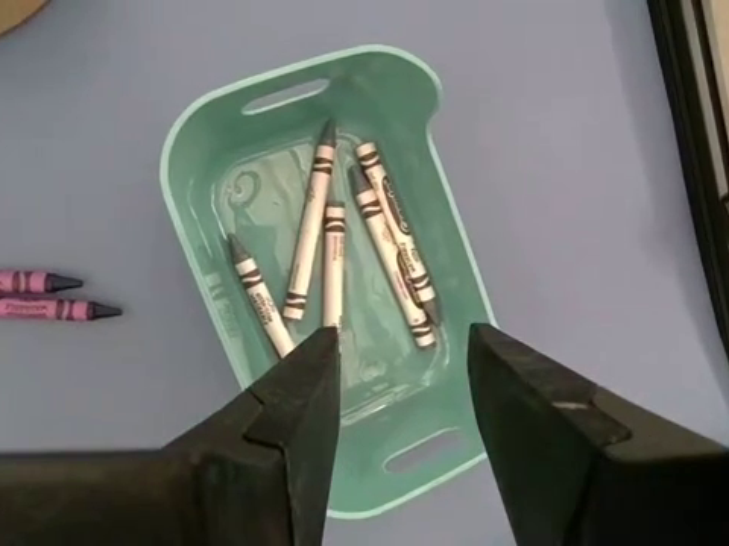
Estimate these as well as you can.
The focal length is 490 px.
Euclidean the teal tray at (456, 260)–the surface at (234, 343) - 102 millimeters.
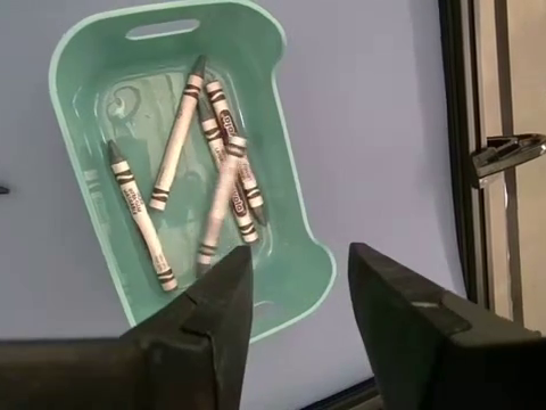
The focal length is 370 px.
Euclidean the surface at (171, 333)–the green tray at (267, 142) - 171 millimeters.
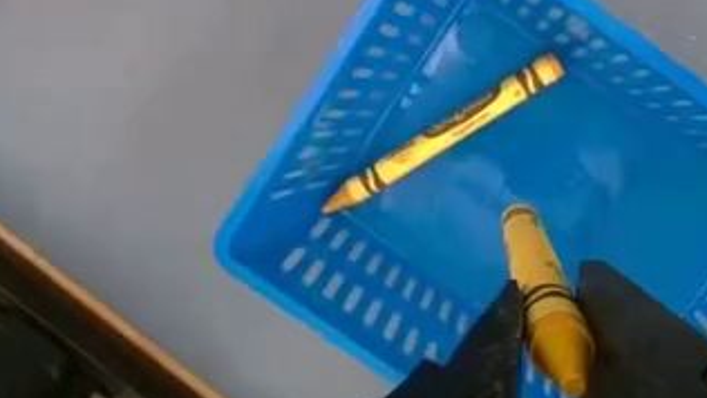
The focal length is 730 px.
Euclidean the blue tray at (558, 213)–the surface at (278, 298) - 98 millimeters.
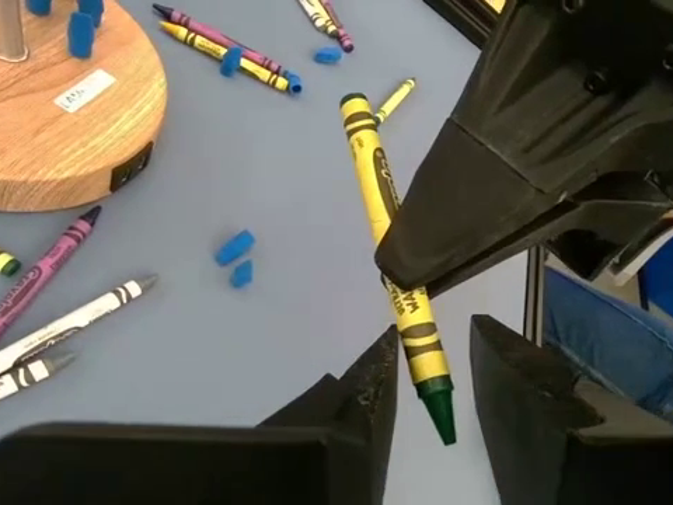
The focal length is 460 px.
Euclidean the yellow crayon at (419, 333)–the surface at (373, 90) - 351 millimeters.
